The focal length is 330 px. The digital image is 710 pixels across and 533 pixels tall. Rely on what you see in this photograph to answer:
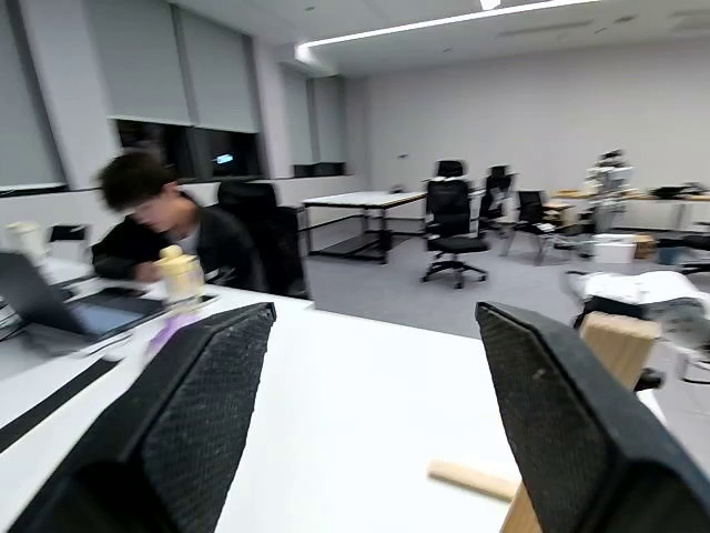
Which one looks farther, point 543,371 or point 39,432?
point 39,432

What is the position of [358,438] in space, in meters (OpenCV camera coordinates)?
(-0.010, 0.221, 0.497)

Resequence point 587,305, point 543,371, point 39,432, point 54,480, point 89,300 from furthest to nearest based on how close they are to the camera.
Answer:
point 89,300, point 39,432, point 587,305, point 543,371, point 54,480

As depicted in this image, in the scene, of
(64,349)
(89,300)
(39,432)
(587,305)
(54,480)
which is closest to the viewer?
(54,480)

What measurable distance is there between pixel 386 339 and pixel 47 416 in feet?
2.02

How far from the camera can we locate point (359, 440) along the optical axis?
49.2 centimetres

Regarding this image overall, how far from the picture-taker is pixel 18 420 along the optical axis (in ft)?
1.77

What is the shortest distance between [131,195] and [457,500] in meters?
1.11

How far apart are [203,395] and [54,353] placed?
0.93 meters

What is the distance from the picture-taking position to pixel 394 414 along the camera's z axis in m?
0.54

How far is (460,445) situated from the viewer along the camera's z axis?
47.9 centimetres

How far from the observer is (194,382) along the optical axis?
0.198ft

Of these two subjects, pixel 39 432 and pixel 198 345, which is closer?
pixel 198 345

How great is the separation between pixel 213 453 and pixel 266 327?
3.7 cm

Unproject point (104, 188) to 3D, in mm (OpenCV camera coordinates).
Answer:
(-744, -286, 960)

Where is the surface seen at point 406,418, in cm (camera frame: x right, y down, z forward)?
(6.5, 20.5, 53.2)

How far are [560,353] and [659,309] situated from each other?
37.1 cm

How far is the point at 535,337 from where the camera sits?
0.07 metres

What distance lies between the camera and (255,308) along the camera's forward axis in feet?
0.30

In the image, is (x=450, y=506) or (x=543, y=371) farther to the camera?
(x=450, y=506)

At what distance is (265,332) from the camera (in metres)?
0.10

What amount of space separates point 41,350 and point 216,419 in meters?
0.97

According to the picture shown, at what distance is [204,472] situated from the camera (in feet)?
0.20
